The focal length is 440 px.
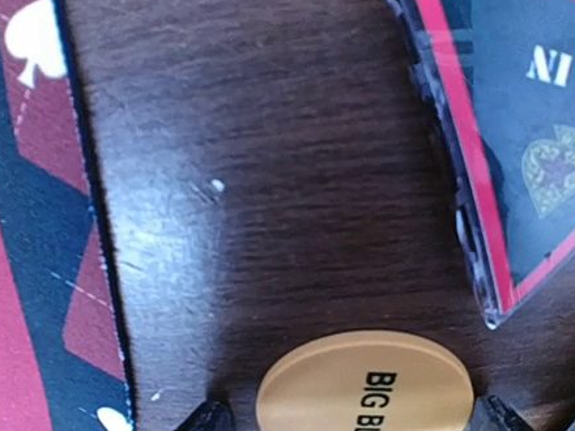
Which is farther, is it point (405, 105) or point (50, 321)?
point (50, 321)

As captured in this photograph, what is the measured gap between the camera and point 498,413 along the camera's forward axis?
0.08m

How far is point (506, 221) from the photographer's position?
0.195 feet

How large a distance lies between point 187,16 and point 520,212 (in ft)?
0.19

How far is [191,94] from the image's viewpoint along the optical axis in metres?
0.07

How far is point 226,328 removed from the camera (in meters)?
0.09

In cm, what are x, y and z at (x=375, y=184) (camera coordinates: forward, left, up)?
(7.0, -1.4, 0.5)

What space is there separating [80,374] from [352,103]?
0.09m

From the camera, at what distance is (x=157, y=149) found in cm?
7.0

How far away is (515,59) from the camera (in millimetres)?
49

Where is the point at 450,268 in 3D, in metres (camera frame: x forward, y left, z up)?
(0.076, -0.029, -0.010)

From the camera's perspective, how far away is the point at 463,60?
0.05 m

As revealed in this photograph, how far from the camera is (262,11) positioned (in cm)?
6.0

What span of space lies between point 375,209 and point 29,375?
96 mm

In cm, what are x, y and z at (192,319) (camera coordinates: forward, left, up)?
(8.5, 1.9, -2.0)

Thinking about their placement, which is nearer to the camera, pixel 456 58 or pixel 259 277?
pixel 456 58

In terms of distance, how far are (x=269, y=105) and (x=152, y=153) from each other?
0.070ft

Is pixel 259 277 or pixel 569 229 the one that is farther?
pixel 259 277

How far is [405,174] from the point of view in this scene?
69 mm

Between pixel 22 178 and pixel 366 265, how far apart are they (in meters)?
0.07

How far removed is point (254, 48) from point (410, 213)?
36 mm
